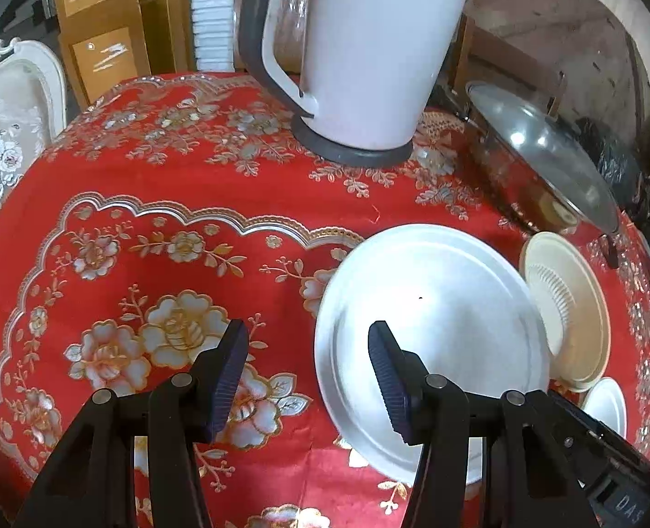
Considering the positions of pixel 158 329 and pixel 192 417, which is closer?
pixel 192 417

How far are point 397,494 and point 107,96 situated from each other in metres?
0.620

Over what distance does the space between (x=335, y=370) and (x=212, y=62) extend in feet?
3.077

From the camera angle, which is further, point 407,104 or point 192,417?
point 407,104

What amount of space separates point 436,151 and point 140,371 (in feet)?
1.209

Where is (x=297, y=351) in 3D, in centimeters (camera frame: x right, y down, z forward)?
(-1.6, 5.5, 17.1)

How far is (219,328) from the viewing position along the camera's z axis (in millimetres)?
170

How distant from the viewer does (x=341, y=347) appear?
0.431ft

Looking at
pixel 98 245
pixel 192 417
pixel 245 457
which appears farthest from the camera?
pixel 98 245

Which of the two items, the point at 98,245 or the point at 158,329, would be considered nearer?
the point at 158,329

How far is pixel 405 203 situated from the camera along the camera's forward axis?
0.251 m

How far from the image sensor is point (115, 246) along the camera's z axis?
7.25 inches

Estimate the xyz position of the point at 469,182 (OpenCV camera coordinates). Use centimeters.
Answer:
(16.9, -9.4, 29.0)

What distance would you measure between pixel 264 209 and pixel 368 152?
0.119 meters

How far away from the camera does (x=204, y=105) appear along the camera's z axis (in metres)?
0.297

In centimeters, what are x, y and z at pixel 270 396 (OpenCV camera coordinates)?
(-3.2, 7.9, 15.4)

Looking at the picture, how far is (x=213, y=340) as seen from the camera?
0.165 meters

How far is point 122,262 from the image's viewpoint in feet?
0.587

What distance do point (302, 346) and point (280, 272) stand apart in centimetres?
5.5

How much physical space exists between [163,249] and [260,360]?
112 millimetres

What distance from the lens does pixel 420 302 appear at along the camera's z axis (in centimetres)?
18.8

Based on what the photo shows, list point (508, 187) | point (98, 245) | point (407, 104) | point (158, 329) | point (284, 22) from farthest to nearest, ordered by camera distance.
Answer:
point (284, 22), point (508, 187), point (407, 104), point (98, 245), point (158, 329)

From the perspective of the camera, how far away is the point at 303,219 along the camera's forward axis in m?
0.223
